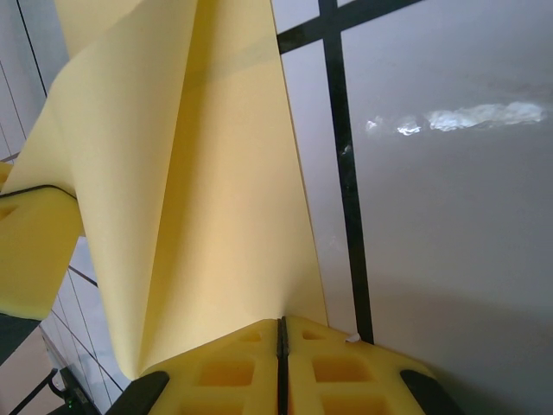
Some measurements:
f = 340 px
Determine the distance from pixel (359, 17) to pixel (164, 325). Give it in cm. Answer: 13.4
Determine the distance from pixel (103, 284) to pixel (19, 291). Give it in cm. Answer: 2.2
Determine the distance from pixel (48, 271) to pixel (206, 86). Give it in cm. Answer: 7.4
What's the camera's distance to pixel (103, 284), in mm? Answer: 110
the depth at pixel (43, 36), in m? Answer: 0.171
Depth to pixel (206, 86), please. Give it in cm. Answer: 8.9
